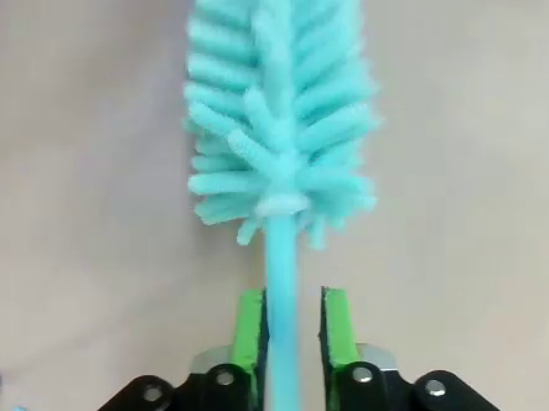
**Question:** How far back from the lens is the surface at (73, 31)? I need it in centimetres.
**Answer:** 24.3 cm.

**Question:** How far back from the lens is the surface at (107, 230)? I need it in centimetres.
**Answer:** 24.1 cm.

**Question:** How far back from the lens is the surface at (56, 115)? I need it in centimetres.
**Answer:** 23.7 cm.

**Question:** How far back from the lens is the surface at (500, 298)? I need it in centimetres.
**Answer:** 30.8 cm.

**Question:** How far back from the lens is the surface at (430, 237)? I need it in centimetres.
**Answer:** 29.4 cm.

